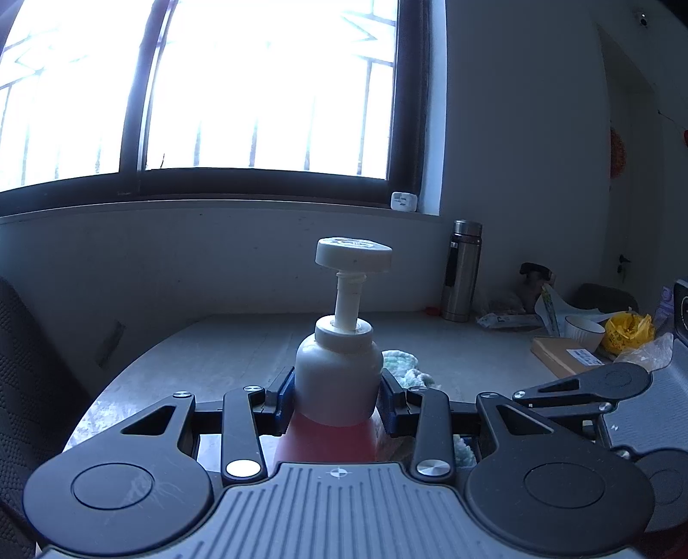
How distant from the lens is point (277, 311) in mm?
871

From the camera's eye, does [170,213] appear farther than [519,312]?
No

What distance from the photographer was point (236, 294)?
0.825 metres

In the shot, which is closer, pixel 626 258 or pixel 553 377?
pixel 553 377

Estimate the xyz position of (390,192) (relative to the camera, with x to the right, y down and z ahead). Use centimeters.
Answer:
(15.0, -38.6, 107.9)

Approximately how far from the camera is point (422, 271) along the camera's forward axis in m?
0.964

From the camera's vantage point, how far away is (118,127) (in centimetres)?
77.5

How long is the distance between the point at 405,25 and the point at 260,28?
517 mm

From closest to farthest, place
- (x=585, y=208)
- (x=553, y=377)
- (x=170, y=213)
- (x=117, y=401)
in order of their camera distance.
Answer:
(x=117, y=401), (x=553, y=377), (x=170, y=213), (x=585, y=208)

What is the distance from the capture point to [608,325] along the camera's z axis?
70.7 centimetres

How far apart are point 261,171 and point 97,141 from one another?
606 mm

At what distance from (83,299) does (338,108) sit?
3.221 feet

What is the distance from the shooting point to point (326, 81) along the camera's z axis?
0.930 meters

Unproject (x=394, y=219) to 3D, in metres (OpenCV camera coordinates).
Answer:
(0.134, -0.239, 0.896)

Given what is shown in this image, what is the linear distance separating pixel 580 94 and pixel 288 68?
1292 mm

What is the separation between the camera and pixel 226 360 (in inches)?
22.99

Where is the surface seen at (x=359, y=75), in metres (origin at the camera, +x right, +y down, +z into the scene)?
(0.047, -0.797, 0.951)

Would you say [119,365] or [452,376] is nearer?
[452,376]

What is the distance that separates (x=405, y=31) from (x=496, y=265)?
928 mm

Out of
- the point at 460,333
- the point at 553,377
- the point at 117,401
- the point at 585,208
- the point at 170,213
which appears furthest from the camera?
the point at 585,208

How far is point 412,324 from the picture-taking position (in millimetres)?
867

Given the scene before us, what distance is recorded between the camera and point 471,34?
0.797m

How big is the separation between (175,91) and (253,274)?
68.6cm
